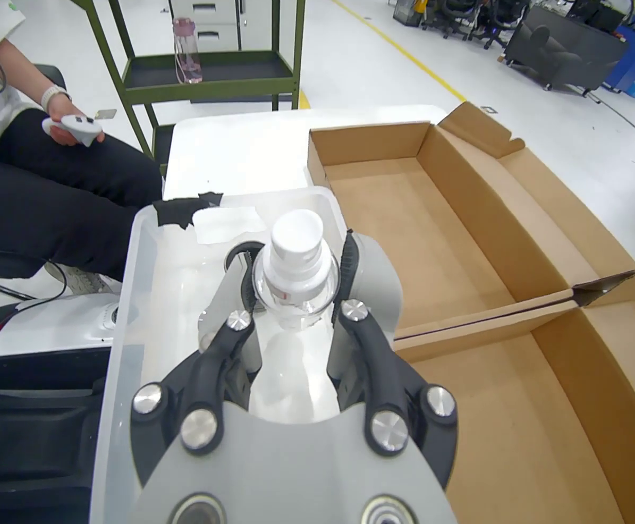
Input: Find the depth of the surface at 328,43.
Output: Depth: 94.7 in.
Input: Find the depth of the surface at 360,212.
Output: Depth: 14.8 in.
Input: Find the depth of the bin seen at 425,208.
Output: Depth: 15.3 in.
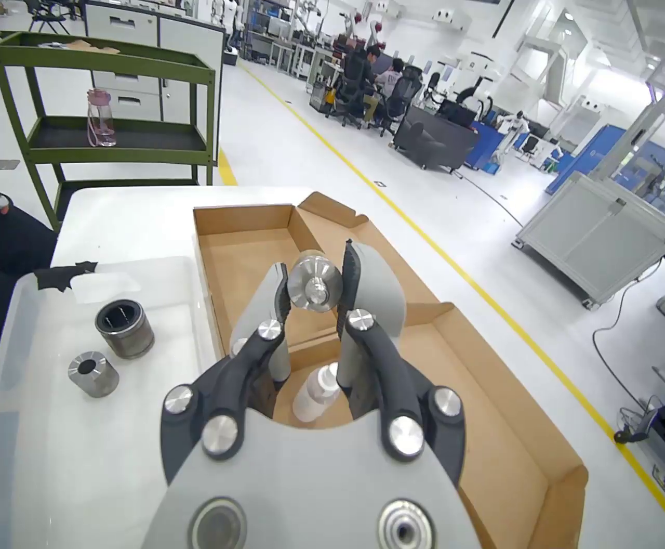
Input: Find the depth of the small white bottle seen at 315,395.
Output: Depth: 10.5 in.
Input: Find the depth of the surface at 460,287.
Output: Depth: 62.4 in.
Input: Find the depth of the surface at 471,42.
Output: Depth: 164.7 in.
